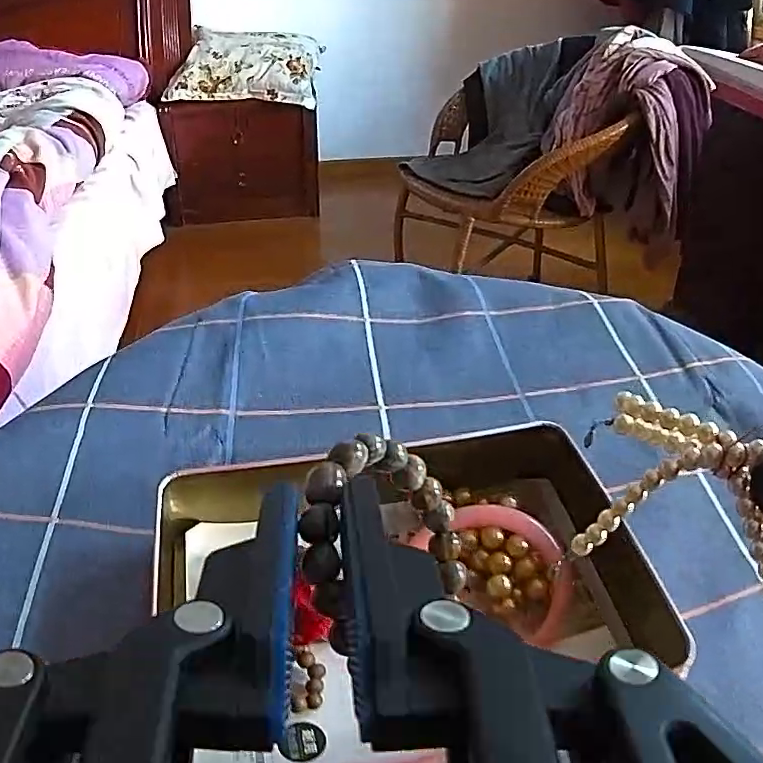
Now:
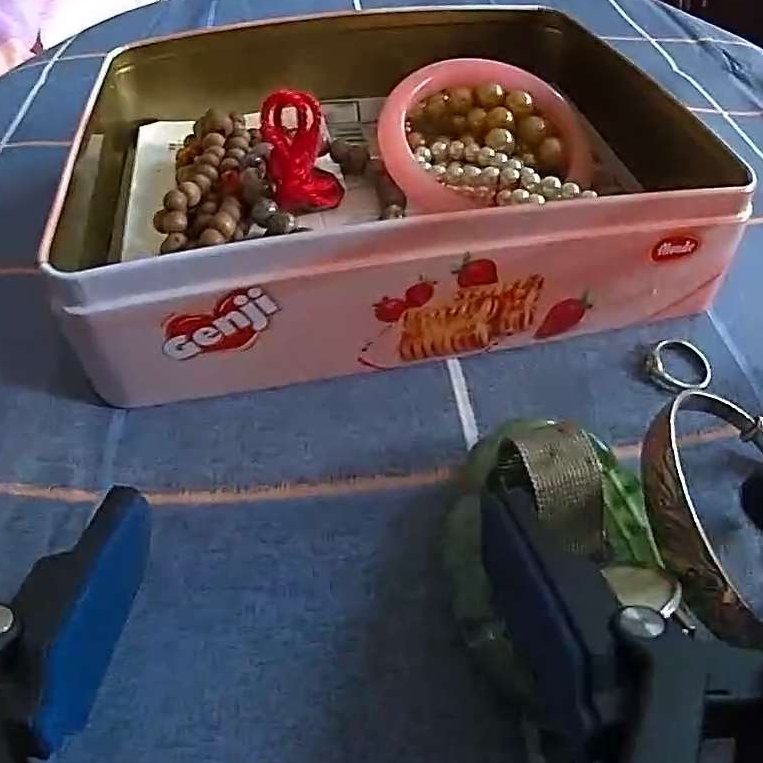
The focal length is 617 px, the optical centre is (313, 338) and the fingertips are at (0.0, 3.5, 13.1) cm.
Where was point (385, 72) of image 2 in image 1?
[403, 483]
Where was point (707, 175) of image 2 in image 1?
[656, 627]
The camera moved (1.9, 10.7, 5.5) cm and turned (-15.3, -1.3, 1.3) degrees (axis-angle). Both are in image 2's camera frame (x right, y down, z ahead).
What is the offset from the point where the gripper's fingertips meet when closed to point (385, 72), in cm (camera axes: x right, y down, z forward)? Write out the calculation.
Same point in image 1: (403, 483)
Lens distortion: too large to triangulate
Depth ~ 25.1 cm
Right of the camera ~ 3.2 cm
Down from the camera ~ -11.7 cm
Offset = (right, down, depth) - fingertips = (3.2, -11.7, 25.1) - (0.0, 3.5, 13.1) = (3.2, -15.2, 12.0) cm
If I closed now, would that point be between the fingertips? no
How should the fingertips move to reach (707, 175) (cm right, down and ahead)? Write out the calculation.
Same point in image 1: (656, 627)
Lens distortion: too large to triangulate
Depth ~ 16.0 cm
Right of the camera ~ 12.4 cm
Down from the camera ~ -5.1 cm
Offset = (right, down, depth) - fingertips = (12.4, -5.1, 16.0) - (0.0, 3.5, 13.1) = (12.4, -8.6, 2.9) cm
If I closed now, would that point be between the fingertips? no
